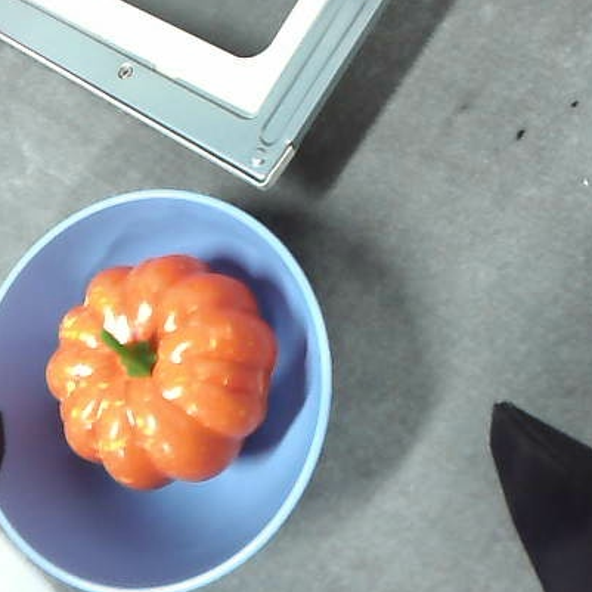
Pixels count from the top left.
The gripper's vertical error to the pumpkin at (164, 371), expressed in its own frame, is 3.8 cm down.
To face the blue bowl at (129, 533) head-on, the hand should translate 4.3 cm left and 10.6 cm down.
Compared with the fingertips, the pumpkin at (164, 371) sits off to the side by 2.7 cm left.
